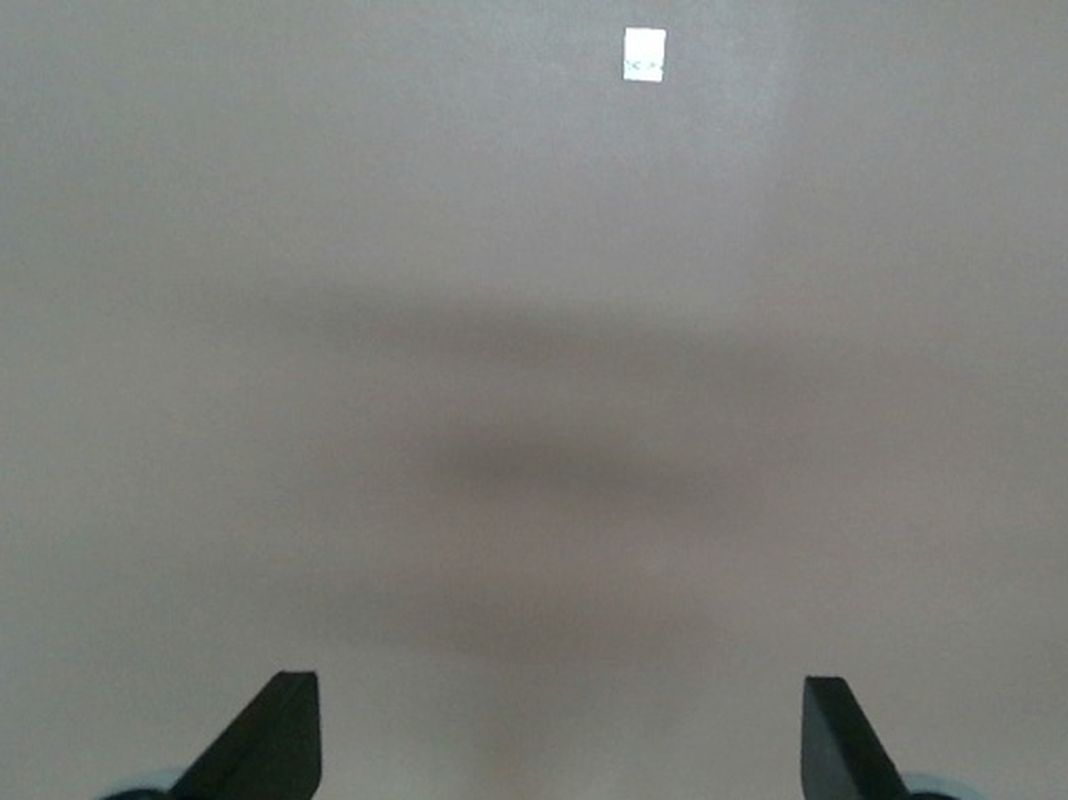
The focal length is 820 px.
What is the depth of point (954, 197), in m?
0.535
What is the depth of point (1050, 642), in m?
0.631
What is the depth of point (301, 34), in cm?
50.1
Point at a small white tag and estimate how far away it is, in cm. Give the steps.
Position in the image: (648, 51)
Opposite edges: (643, 28), (643, 81)
Span in the image = 81 − 28 = 53 px
True span ≈ 3.1 cm
Distance = focal length × true span ÷ span in the image = 820 × 3.1 ÷ 53 = 48.0 cm
